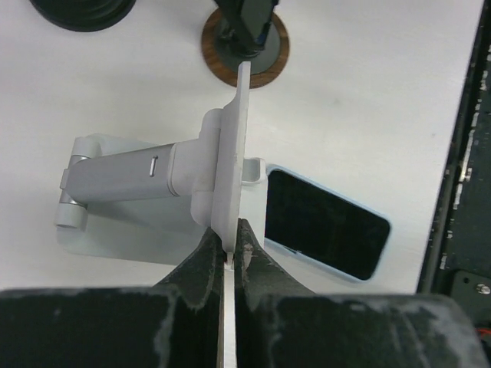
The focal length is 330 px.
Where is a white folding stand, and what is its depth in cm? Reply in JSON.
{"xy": [192, 168], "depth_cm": 13.0}
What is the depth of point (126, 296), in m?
0.035
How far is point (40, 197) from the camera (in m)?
0.314
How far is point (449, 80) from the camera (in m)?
0.379
